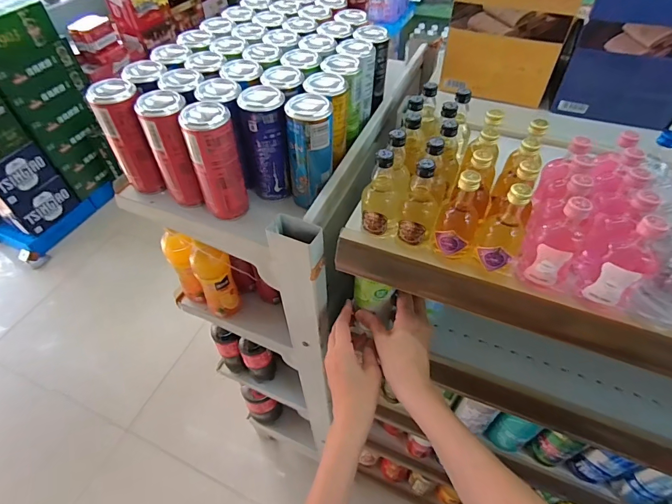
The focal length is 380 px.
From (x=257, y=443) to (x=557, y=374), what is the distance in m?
1.160

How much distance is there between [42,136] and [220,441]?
5.459 feet

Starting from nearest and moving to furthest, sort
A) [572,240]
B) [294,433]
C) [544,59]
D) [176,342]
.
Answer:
[572,240] < [544,59] < [294,433] < [176,342]

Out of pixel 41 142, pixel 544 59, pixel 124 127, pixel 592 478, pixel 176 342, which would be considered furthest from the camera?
pixel 41 142

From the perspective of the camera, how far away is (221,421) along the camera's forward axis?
145.9 cm

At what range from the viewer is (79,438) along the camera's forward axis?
1360mm

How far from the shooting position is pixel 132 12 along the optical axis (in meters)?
2.148

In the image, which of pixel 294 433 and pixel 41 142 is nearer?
pixel 294 433

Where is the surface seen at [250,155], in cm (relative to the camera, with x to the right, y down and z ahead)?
(-11.6, -13.0, 51.8)

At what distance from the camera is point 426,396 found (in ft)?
1.402

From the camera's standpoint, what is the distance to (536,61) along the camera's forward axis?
0.563m

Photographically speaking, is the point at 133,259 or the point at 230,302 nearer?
the point at 230,302

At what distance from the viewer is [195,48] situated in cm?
56.6

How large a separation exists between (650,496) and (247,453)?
1.185m

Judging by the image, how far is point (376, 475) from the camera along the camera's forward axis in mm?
1237

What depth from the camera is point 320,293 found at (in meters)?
0.517

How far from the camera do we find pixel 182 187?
1.708 ft

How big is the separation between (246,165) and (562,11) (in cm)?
47.0

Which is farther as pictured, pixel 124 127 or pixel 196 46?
pixel 196 46

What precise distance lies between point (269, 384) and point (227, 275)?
1.388 feet

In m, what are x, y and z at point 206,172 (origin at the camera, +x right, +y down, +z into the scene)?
(-0.156, -0.096, 0.464)

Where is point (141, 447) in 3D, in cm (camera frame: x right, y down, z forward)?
(-70.5, 70.8, 139.4)

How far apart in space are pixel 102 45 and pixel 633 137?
99.77 inches
